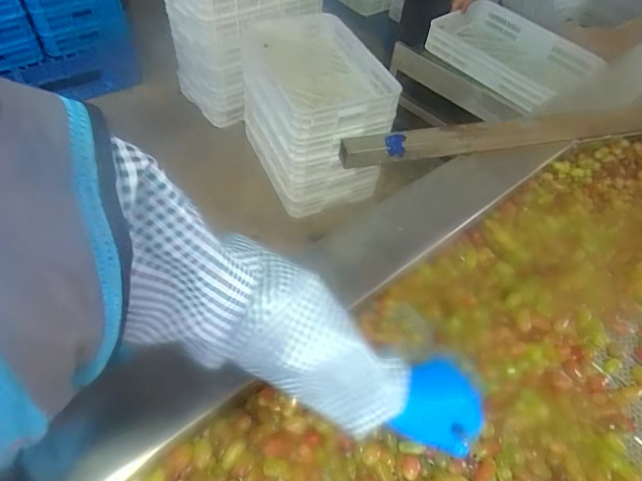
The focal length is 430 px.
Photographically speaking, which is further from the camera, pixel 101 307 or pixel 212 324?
pixel 212 324

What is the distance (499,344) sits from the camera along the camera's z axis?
0.62m

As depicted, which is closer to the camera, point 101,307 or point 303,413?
point 101,307

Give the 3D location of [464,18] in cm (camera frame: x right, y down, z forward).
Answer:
(57.8, -89.9, 171.9)

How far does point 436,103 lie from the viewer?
1.77 m

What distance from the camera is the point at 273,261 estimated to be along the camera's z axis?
420 millimetres

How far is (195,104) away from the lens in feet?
7.01

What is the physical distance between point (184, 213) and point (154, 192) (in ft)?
0.07

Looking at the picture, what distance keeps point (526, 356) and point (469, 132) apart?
421 millimetres

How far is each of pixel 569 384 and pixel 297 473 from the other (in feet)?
1.27

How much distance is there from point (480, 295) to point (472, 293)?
0.041ft

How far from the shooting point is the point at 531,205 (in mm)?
799

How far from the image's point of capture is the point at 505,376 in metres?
0.60

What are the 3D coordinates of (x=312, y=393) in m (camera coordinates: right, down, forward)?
(-0.009, 0.160, 0.457)

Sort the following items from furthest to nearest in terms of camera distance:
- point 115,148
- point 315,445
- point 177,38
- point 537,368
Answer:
1. point 177,38
2. point 537,368
3. point 315,445
4. point 115,148

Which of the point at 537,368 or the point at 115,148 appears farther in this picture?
the point at 537,368

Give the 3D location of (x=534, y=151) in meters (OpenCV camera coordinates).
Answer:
(0.426, -0.178, 0.857)

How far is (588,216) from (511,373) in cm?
36.2

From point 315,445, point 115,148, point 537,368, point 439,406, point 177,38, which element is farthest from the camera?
point 177,38

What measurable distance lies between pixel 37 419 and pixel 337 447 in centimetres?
36.9

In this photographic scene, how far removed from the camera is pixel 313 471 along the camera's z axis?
517mm

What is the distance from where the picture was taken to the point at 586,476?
21.21 inches

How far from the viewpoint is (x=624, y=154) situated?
32.81 inches
